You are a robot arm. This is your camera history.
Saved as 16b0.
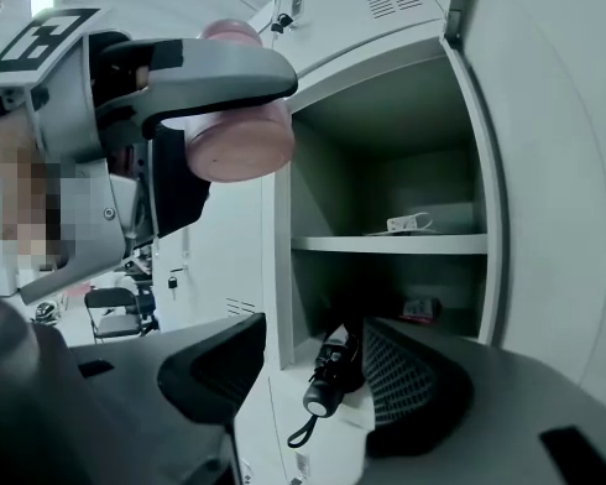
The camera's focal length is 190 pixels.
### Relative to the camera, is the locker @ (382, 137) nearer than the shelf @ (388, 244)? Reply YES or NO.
NO

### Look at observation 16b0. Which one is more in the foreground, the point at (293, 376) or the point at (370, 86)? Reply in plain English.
That's the point at (370, 86).

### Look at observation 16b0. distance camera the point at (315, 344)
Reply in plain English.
Looks like 13.7 in.

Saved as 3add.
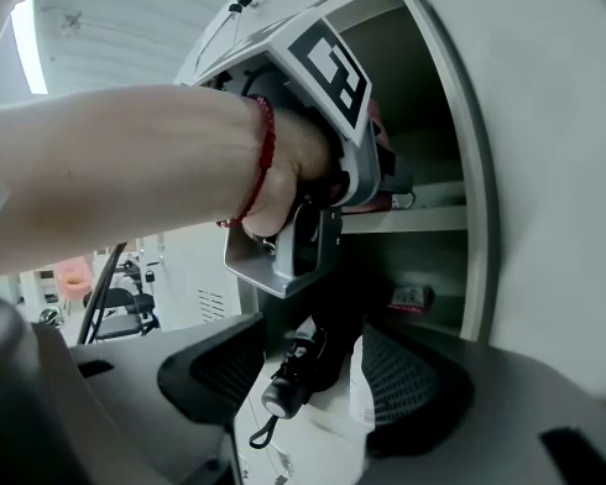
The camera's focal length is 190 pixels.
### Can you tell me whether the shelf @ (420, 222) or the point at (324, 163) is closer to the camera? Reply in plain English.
The point at (324, 163) is nearer.

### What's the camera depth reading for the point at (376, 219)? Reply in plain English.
The point at (376, 219) sits about 6.7 in away.

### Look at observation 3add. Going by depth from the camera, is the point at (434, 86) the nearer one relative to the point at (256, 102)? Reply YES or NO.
NO

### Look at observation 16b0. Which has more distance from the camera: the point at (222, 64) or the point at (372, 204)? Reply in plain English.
the point at (372, 204)

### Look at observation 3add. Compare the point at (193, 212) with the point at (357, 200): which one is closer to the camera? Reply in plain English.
It looks like the point at (193, 212) is nearer.

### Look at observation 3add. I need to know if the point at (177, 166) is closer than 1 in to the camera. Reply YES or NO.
NO

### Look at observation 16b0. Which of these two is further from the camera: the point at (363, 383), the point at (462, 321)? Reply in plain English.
That's the point at (462, 321).

